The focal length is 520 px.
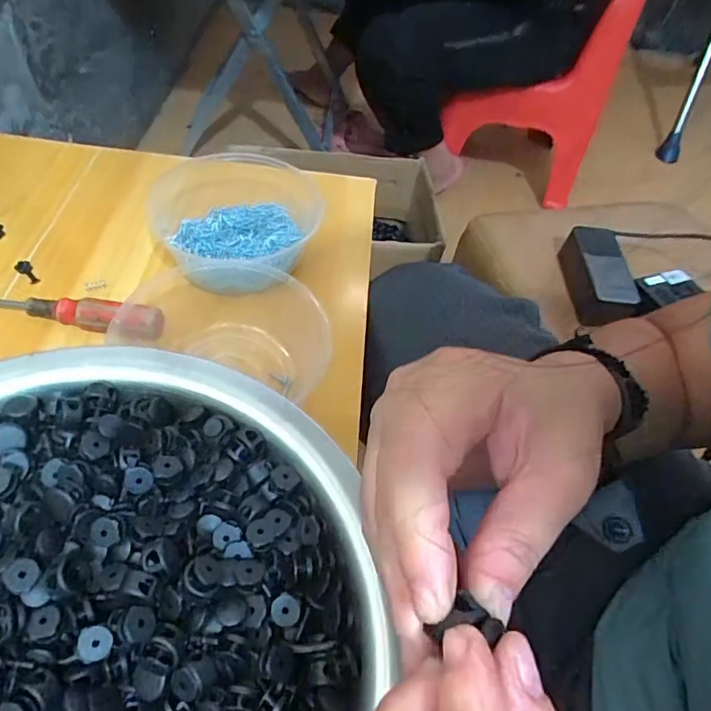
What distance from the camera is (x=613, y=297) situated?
0.636 meters

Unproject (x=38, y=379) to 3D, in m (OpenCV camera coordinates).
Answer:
(-0.172, 0.013, 0.272)

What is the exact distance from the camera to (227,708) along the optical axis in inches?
7.96

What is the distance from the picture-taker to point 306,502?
0.843 feet

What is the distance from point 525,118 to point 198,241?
1135 millimetres

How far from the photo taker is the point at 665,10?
75.61 inches

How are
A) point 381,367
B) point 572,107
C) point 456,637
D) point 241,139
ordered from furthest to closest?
point 241,139, point 572,107, point 381,367, point 456,637

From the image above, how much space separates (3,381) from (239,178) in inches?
12.65

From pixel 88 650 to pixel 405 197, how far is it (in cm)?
113.0

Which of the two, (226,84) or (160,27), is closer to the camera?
(160,27)

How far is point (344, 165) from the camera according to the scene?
109.8cm

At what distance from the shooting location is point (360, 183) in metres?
0.559

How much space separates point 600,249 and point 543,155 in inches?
33.59

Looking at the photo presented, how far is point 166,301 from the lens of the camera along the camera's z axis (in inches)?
17.18

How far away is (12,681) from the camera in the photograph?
7.77 inches

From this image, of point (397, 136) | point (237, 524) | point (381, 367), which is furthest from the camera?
point (397, 136)

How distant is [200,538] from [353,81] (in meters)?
1.498

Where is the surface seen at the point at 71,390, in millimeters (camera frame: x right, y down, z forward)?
(-154, 19, 273)

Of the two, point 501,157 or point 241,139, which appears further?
point 241,139

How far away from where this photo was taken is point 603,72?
1.363 m

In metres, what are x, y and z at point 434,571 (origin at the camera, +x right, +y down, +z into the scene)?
(0.021, 0.058, 0.141)

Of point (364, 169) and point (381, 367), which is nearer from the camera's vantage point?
point (381, 367)

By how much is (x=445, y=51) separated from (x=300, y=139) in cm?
61.5
